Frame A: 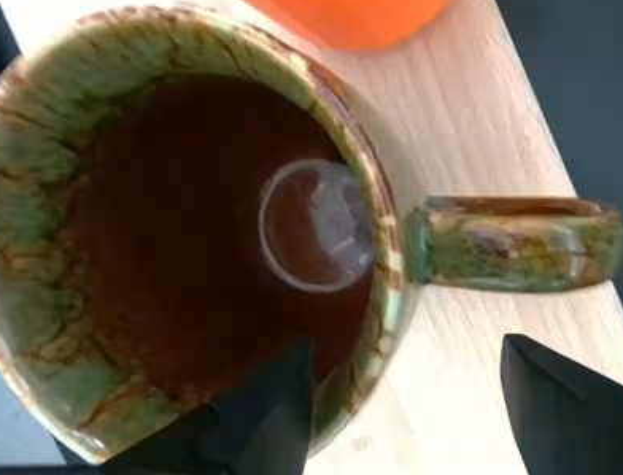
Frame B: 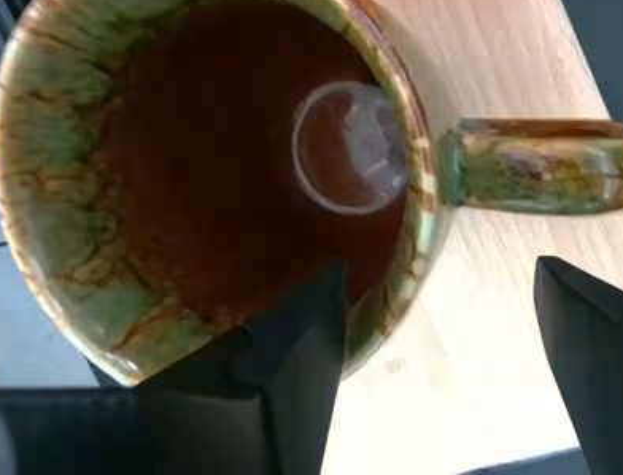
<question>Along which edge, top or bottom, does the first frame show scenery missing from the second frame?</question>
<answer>top</answer>
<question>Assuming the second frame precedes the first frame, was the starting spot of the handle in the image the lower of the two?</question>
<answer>no</answer>
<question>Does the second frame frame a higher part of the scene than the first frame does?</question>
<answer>no</answer>
